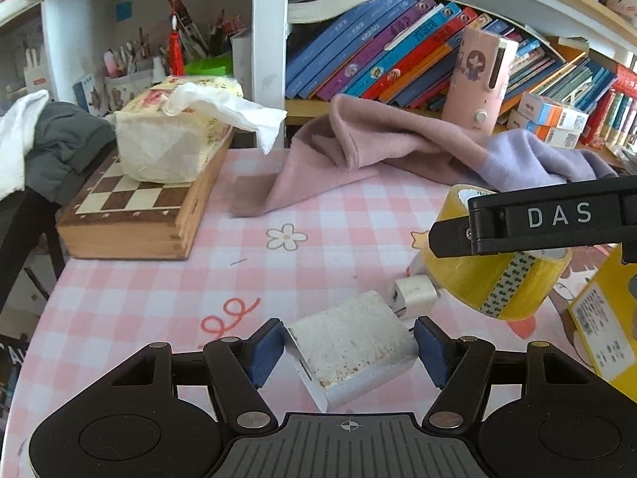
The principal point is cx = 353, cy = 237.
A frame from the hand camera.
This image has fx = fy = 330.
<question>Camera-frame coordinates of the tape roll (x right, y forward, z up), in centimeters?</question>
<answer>(7.4, 14.3, -2.0)</answer>
